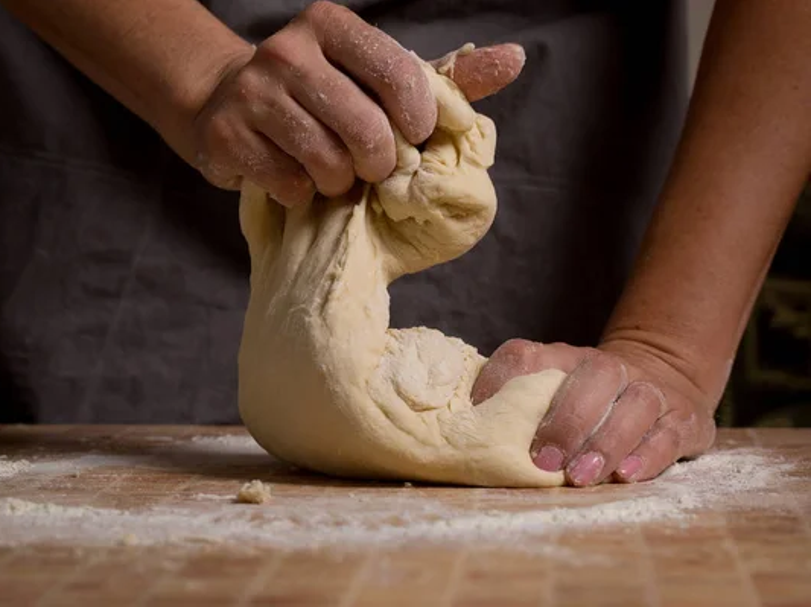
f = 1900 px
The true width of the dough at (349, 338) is 22.1 cm.
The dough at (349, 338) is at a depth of 130.1 cm.
